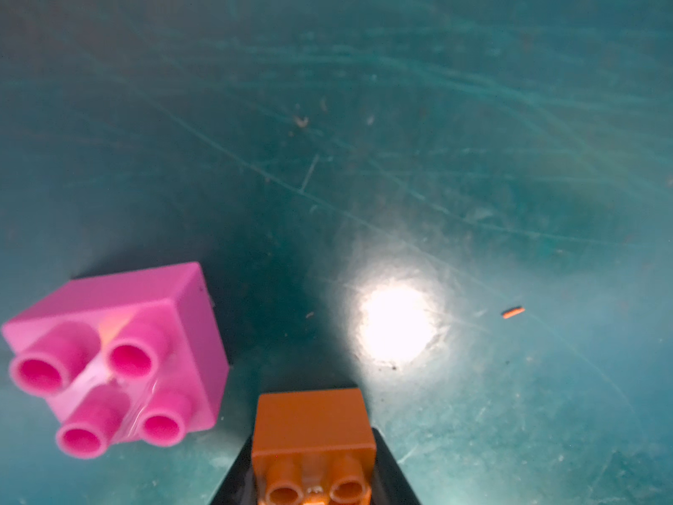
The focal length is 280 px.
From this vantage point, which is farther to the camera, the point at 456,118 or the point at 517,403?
the point at 517,403

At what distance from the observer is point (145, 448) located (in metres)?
0.084

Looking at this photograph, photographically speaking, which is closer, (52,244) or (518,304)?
(52,244)

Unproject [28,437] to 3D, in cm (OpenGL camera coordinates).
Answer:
(-9.5, -5.3, -7.8)

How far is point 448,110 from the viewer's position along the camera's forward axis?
6.3cm

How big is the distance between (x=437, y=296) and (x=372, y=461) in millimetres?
44

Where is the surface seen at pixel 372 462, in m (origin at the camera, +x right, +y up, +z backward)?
(0.009, -0.052, -0.075)

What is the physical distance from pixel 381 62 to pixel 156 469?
12.8cm

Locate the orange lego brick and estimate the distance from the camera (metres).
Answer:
(310, 419), 0.077 metres

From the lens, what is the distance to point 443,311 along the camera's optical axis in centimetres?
8.0

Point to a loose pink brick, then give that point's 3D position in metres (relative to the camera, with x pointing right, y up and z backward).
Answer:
(115, 359), at (-0.042, -0.019, -0.050)

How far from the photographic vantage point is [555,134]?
0.068 m

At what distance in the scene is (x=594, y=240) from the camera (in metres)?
0.079

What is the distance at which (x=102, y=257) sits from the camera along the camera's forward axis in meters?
0.063

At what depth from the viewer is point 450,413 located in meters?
0.096

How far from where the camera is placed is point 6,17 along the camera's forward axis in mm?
46

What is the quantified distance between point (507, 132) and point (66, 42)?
0.089 m

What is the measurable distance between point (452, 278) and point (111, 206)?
0.275 ft
